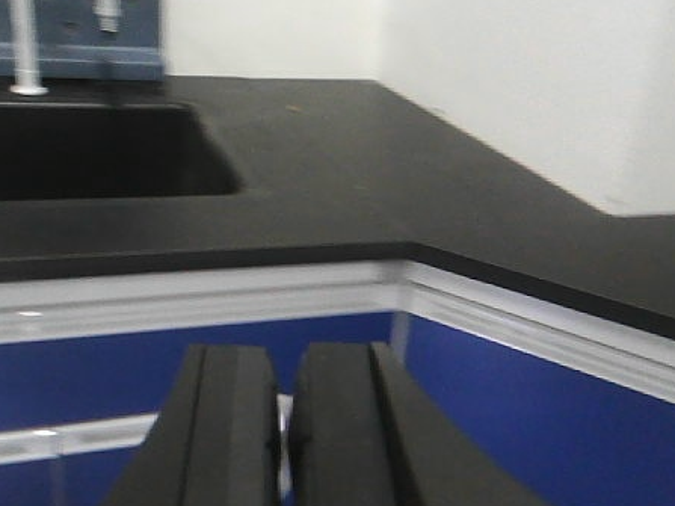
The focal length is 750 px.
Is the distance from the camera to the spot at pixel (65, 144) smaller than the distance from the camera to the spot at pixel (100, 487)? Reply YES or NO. NO.
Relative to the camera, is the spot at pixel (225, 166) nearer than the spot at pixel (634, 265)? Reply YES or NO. NO.
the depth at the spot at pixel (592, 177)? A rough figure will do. 0.97 m, roughly.
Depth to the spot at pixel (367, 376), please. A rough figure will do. Maybe 0.11 m.
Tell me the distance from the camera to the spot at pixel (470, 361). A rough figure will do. Roughly 0.84 m.
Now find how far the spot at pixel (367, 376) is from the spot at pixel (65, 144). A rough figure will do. About 1.15 m.
